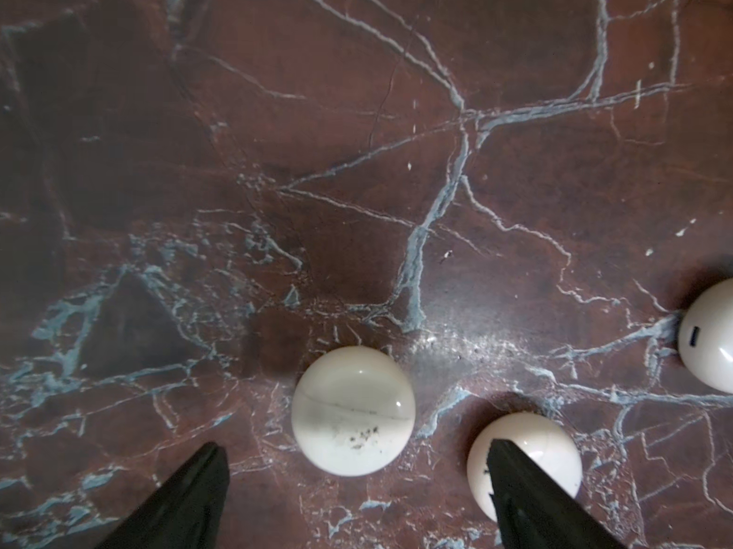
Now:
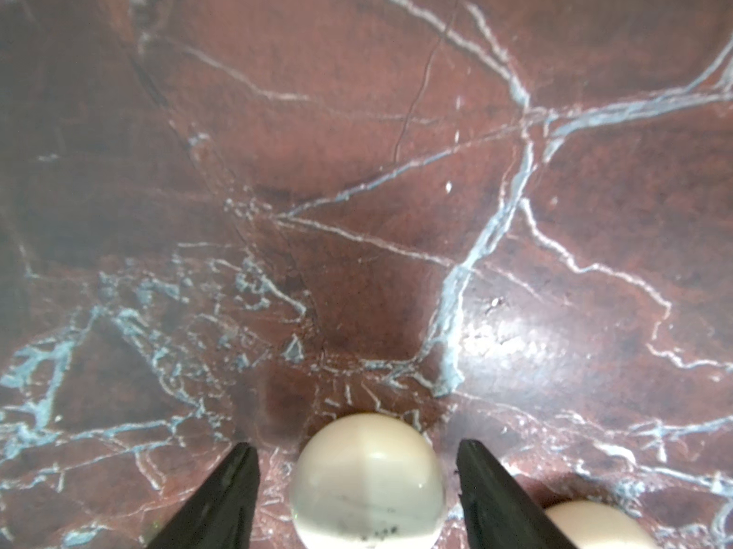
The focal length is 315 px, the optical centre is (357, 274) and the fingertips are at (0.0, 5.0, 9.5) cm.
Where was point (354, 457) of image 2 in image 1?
[342, 375]
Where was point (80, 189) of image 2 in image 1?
[117, 165]
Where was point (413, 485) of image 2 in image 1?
[390, 395]
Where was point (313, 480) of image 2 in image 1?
[311, 393]
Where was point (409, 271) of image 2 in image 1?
[382, 231]
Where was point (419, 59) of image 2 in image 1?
[386, 72]
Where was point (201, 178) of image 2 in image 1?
[219, 157]
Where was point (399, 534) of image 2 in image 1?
[379, 433]
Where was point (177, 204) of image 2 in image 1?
[198, 178]
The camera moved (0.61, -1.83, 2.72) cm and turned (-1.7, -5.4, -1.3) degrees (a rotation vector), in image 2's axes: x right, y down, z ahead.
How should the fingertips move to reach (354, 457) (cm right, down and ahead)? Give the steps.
In image 1: (342, 375)
Lens distortion: small
With the camera's turn undone = (342, 375) rotated by (1.7, 5.4, 1.3) degrees = (370, 365)
Parallax in y = 365 - 457 = -92 px
Pixels from centre = 365 - 274 = 91 px
Depth = (focal length * move down - pixels from centre * move ahead) / parallax = (315 * (-1.83) - 91 * 2.72) / (-92) = (-576.45 - 247.52) / (-92) = -823.97 / (-92) = 9.0 cm
Right of the camera ≈ -0.1 cm
Down from the camera ≈ 4.9 cm
From the fingertips = (right, down, depth) - fingertips = (-0.1, 4.9, 9.0) - (0.0, 5.0, 9.5) = (-0.1, -0.1, -0.5) cm
If I closed now, would that point be between the fingertips? yes
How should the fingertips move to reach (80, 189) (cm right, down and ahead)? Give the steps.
In image 1: (117, 165)
Lens distortion: small
With the camera's turn undone = (117, 165) rotated by (1.7, 5.4, 1.3) degrees = (161, 157)
Parallax in x = 161 - 80 = 81 px
Pixels from centre = 161 - 357 = -196 px
Depth = (focal length * move right - pixels from centre * move ahead) / parallax = (315 * 0.61 - (-196) * 2.72) / 81 = (192.15 - (-533.12)) / 81 = 725.27 / 81 = 9.0 cm
Right of the camera = (x - centre x) * depth / focal length = (80 - 357) * 9.0 / 315 = -7.9 cm
Down from the camera = (y - centre y) * depth / focal length = (189 - 274) * 9.0 / 315 = -2.4 cm
From the fingertips = (right, down, depth) - fingertips = (-7.9, -2.4, 9.0) - (0.0, 5.0, 9.5) = (-7.9, -7.4, -0.5) cm
If I closed now, would that point be between the fingertips? no
